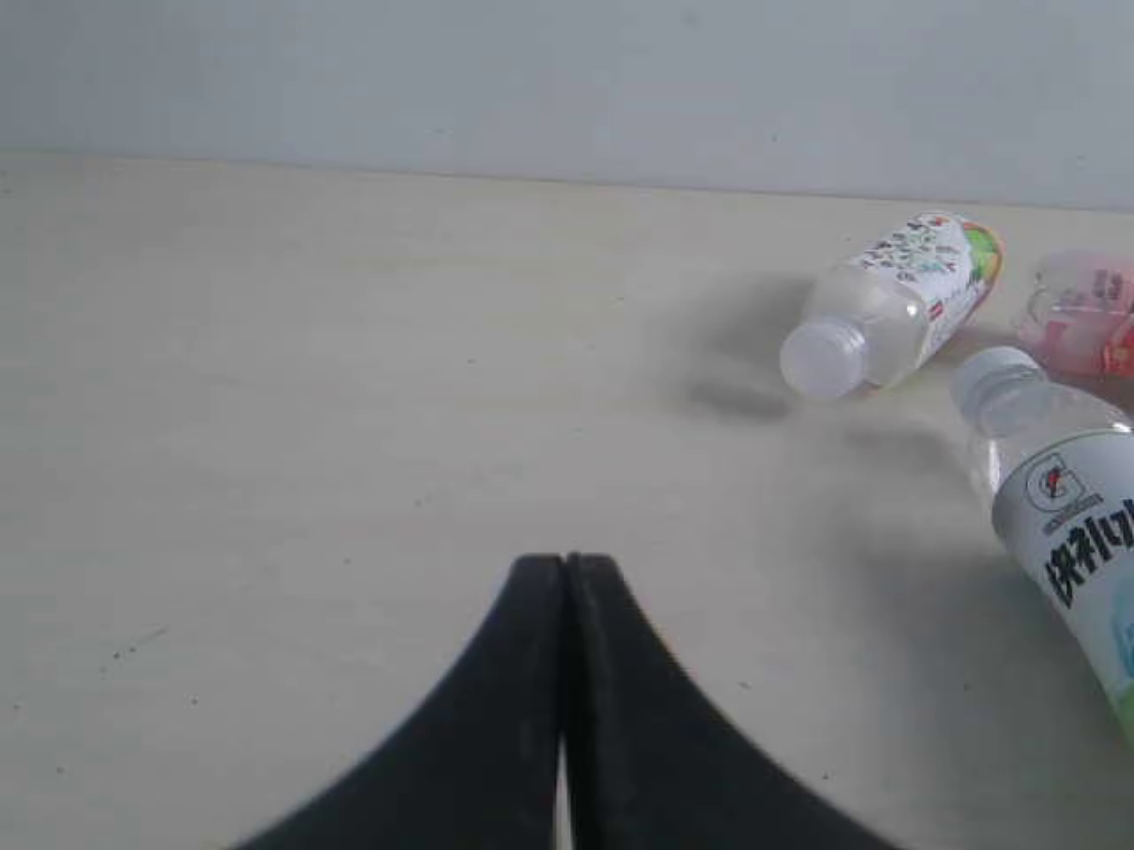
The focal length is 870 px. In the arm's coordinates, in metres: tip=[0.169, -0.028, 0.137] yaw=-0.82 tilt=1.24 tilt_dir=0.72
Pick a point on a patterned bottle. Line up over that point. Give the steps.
Patterned bottle: at (895, 298)
Where the gripper would land: below the picture
Offset right in the picture ≈ 0.178 m
Offset up in the picture ≈ 0.301 m
Picture right, in the arm's axes = (cos(yaw), sin(yaw)) = (cos(-0.82), sin(-0.82)) = (0.682, -0.731)
Picture up, in the arm's axes = (-sin(yaw), cos(yaw)) = (0.731, 0.682)
Move = offset right × picture right + offset up × picture up = 0.178 × (0.682, -0.731) + 0.301 × (0.731, 0.682) = (0.341, 0.075) m
Goal = tip + move = (0.169, -0.028) + (0.341, 0.075) = (0.510, 0.047) m
Distance to move = √(0.341² + 0.075²) = 0.349 m
Already lined up (within 0.02 m)? 0.349 ≥ 0.02, so no
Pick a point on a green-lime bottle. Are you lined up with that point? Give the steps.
Green-lime bottle: at (1064, 514)
Where the gripper would land: below the picture
Offset right in the picture ≈ 0.195 m
Offset up in the picture ≈ 0.150 m
Picture right, in the arm's axes = (cos(yaw), sin(yaw)) = (cos(-0.82), sin(-0.82)) = (0.682, -0.731)
Picture up, in the arm's axes = (-sin(yaw), cos(yaw)) = (0.731, 0.682)
Move = offset right × picture right + offset up × picture up = 0.195 × (0.682, -0.731) + 0.150 × (0.731, 0.682) = (0.243, -0.040) m
Goal = tip + move = (0.169, -0.028) + (0.243, -0.040) = (0.412, -0.068) m
Distance to move = √(0.243² + (-0.040)²) = 0.246 m
Lined up (within 0.02 m)? 0.246 ≥ 0.02, so no
